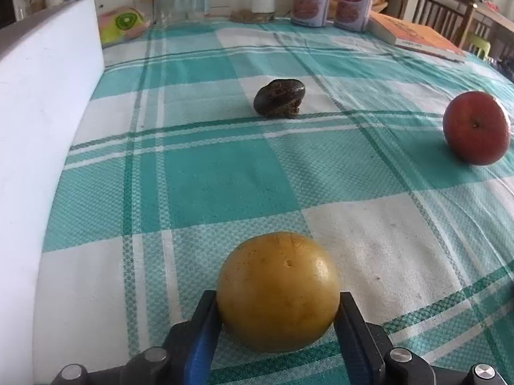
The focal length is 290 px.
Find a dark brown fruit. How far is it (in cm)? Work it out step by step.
Position in the image: (279, 97)
Edges: (253, 99), (303, 98)
Size in pixels = sqrt((303 - 253)**2 + (99 - 98)**2) = 50 px
True size ~ 3.8 cm
Depth = focal length * true size / size in pixels = 290 * 3.8 / 50 = 22.0 cm
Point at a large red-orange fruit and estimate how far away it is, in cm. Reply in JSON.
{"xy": [477, 128], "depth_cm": 19.1}
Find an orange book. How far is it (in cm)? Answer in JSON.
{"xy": [417, 35], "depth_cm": 43.7}
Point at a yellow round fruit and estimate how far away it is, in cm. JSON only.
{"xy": [278, 291], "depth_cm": 9.4}
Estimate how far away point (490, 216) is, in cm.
18.2
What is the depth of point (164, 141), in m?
0.193
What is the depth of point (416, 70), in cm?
36.0
